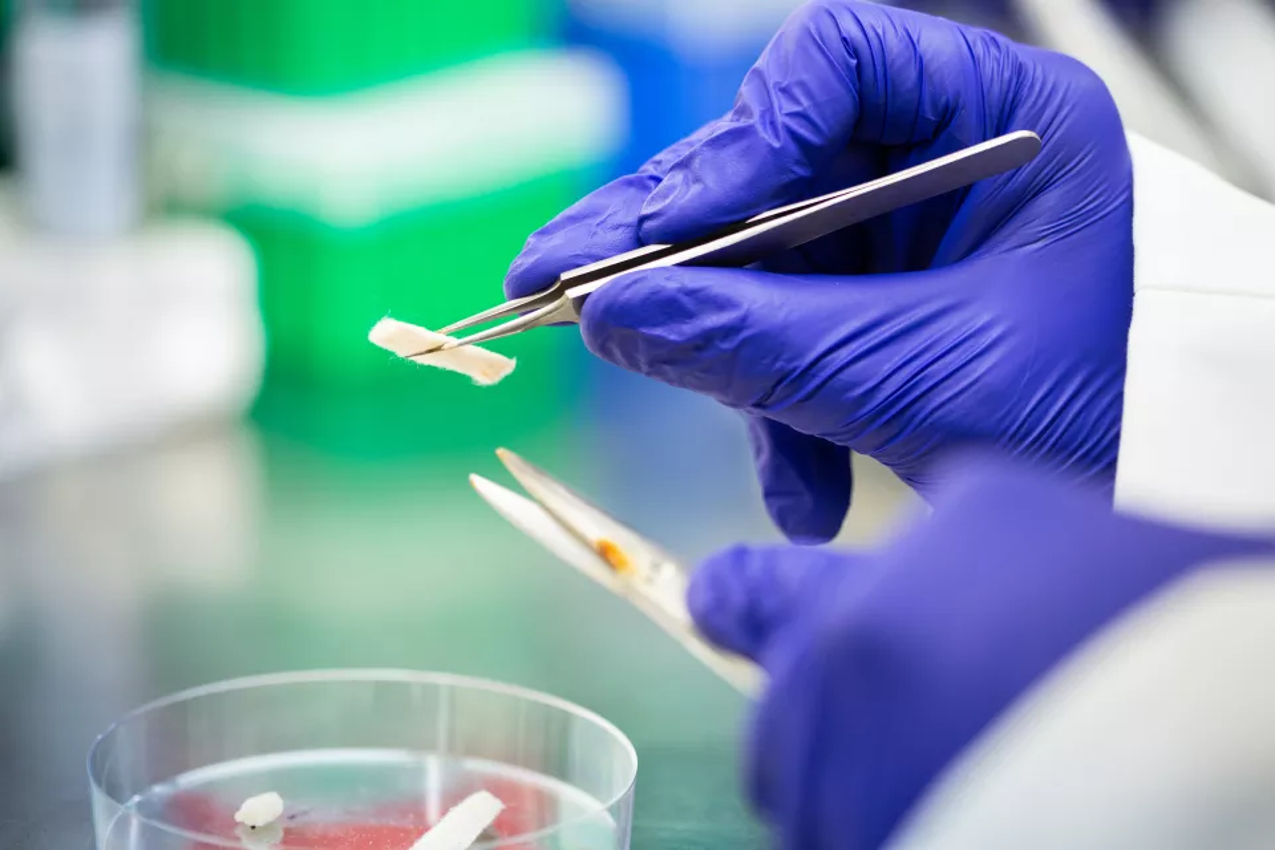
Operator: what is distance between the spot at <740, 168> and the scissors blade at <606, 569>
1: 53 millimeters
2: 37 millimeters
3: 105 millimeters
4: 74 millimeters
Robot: 3: 105 millimeters
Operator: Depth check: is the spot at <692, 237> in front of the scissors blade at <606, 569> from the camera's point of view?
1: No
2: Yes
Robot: 1: No
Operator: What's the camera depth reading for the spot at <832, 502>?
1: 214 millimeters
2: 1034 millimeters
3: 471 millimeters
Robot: 3: 471 millimeters
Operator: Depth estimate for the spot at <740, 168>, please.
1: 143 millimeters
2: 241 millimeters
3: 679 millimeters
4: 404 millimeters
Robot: 4: 404 millimeters
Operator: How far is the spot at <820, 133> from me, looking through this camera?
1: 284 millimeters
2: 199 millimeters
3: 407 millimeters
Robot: 3: 407 millimeters
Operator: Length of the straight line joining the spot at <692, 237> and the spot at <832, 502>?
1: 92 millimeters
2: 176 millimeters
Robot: 1: 92 millimeters
